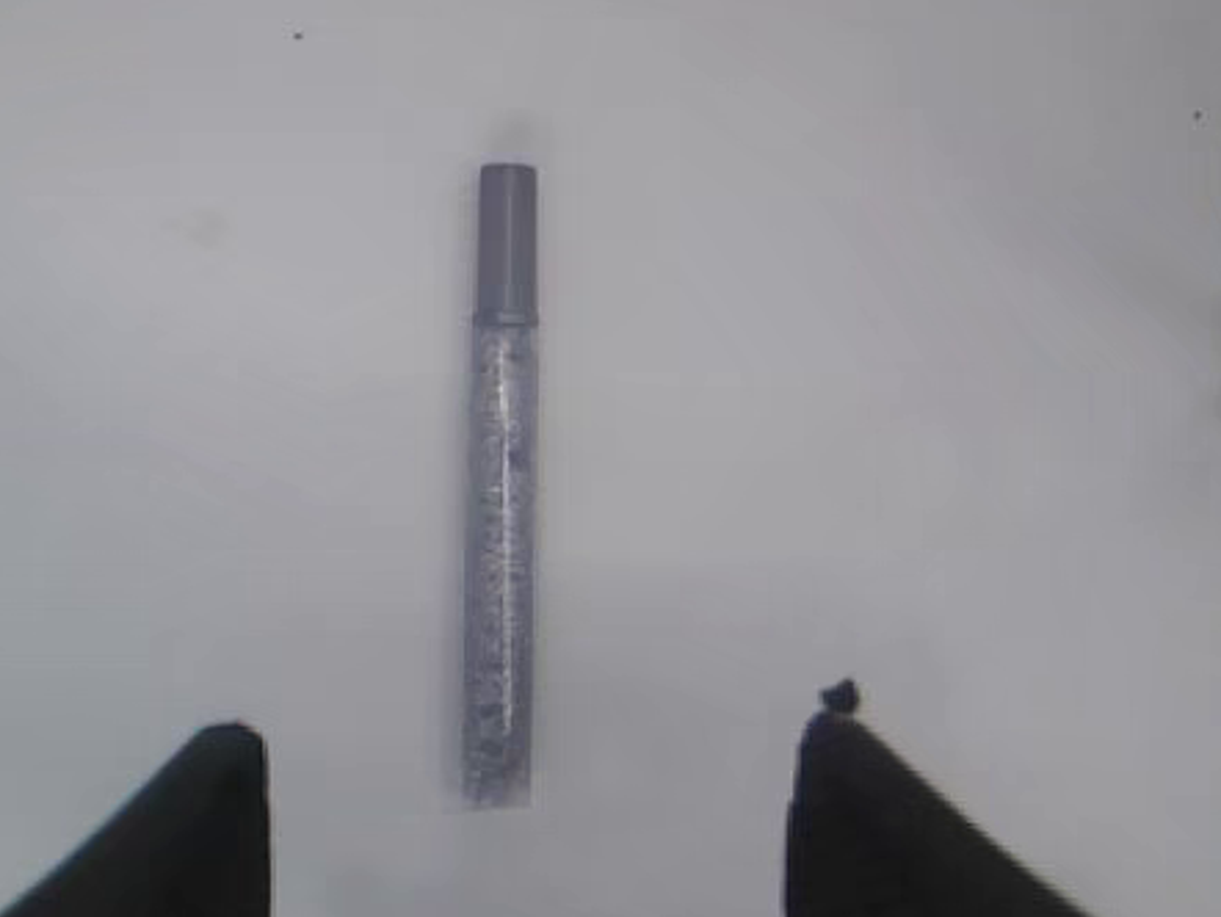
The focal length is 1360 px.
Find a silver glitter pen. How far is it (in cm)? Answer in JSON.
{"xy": [506, 319], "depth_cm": 27.0}
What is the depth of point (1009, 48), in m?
0.289
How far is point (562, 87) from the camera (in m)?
0.280
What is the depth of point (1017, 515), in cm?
29.1
